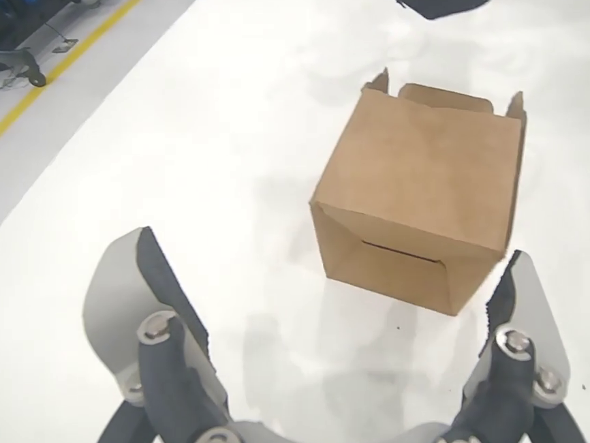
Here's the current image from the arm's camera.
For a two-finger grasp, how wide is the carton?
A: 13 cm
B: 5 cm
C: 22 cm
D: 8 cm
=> D
